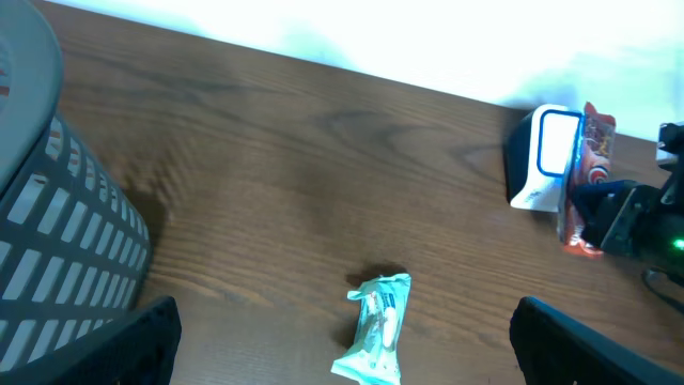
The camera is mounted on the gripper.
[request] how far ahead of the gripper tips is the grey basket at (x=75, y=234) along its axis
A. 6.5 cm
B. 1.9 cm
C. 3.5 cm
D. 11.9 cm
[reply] D
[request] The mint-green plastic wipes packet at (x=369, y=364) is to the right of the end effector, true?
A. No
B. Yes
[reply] B
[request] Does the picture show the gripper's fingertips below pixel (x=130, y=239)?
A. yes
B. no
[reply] A
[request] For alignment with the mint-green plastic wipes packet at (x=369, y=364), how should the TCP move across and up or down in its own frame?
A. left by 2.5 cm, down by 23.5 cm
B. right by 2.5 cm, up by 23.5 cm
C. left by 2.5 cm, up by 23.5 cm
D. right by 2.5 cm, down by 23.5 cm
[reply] D
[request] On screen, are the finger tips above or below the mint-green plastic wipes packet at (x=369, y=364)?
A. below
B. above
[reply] B
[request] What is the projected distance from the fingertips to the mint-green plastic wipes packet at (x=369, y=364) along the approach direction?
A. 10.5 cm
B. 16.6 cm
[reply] B
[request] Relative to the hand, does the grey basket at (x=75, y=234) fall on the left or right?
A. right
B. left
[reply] B
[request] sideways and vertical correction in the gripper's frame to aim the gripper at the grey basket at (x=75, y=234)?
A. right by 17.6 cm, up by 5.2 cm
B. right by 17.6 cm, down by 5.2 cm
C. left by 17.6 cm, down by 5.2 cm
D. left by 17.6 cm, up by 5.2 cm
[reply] C
